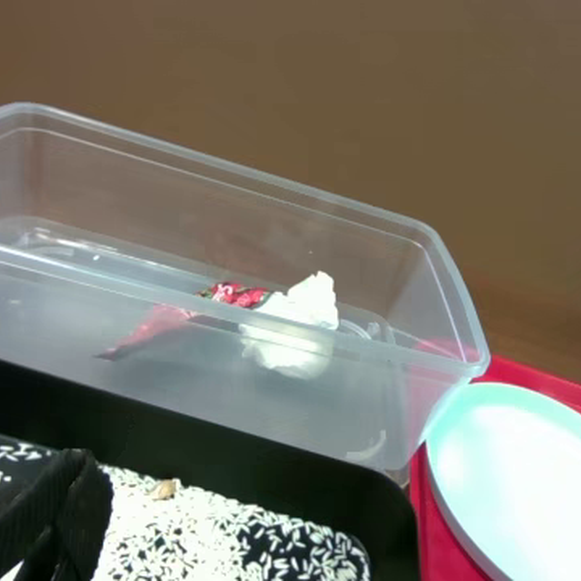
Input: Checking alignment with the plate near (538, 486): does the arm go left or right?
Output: Going by the photo, right.
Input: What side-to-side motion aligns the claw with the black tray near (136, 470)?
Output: 11.5 centimetres to the left.
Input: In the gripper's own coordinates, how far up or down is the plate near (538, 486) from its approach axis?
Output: Move 20.8 centimetres down.
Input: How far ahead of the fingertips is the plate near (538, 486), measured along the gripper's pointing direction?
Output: About 19.4 centimetres, forward only.
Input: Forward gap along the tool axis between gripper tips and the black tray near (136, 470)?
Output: That'd be 12.8 centimetres.
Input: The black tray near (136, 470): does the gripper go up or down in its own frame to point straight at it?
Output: It's down.
